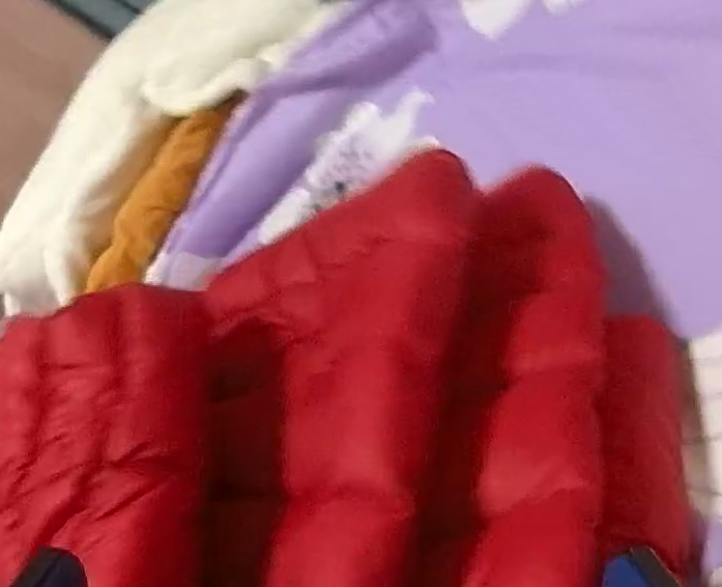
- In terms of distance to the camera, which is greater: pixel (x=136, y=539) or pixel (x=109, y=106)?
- Pixel (x=109, y=106)
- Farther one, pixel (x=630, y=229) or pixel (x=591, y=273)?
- Pixel (x=630, y=229)
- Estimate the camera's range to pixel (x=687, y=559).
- 11.3 cm
